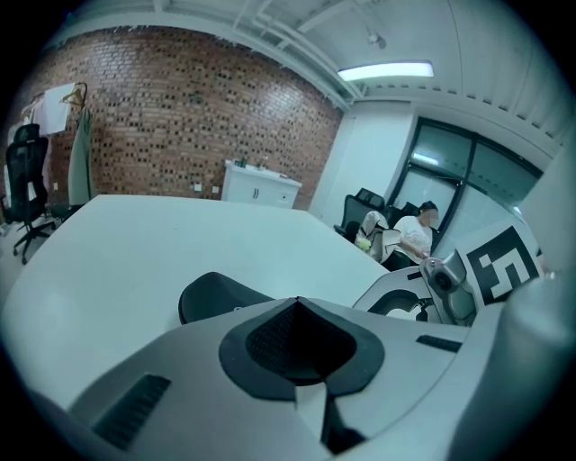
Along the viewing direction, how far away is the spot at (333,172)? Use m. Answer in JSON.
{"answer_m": 2.43}

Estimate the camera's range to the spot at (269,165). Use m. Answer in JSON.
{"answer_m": 2.00}

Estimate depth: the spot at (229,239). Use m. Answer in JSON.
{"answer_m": 0.27}

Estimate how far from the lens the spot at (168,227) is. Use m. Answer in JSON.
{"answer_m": 0.22}

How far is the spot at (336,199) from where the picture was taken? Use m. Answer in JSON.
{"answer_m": 2.40}

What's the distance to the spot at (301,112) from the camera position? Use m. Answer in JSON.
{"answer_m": 1.79}

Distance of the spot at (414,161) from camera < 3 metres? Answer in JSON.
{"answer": true}

